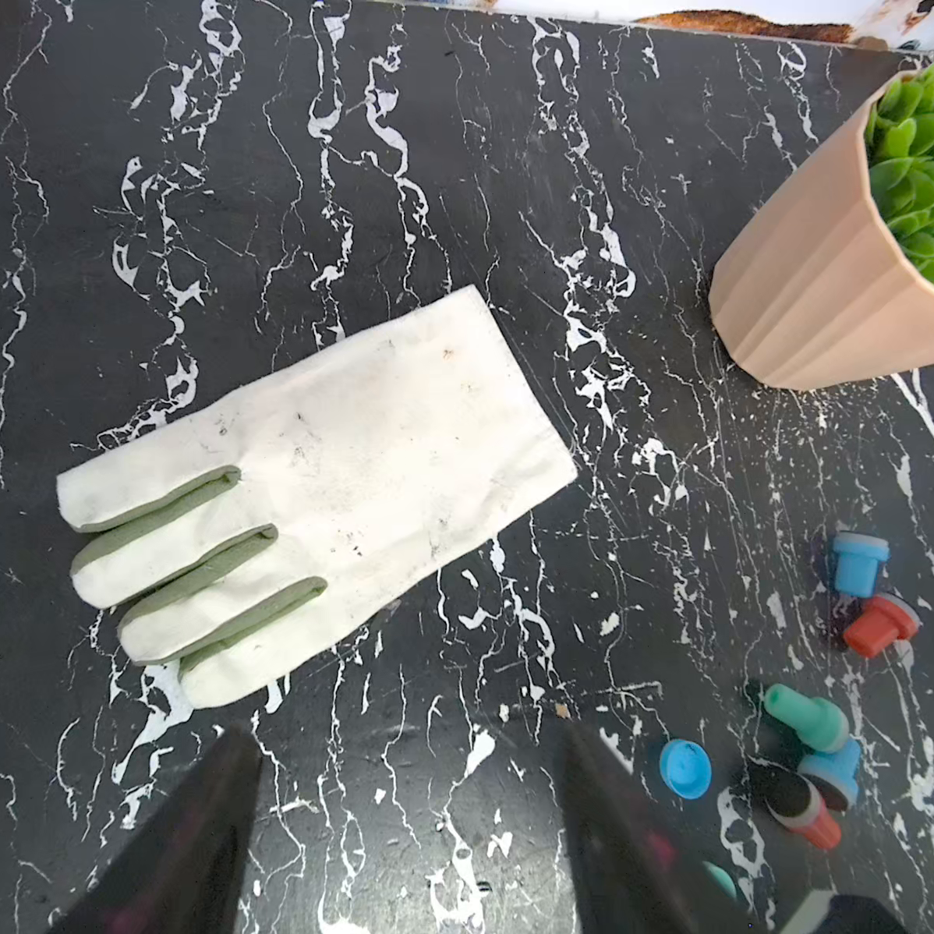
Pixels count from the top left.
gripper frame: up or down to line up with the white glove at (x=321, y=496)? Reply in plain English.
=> Move the gripper down.
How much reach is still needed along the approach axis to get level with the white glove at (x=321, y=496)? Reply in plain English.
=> That'd be 0.177 metres.
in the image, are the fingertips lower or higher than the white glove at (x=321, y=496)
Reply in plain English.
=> The fingertips are lower in the image.
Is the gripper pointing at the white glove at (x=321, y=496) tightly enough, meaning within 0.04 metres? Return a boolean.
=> false
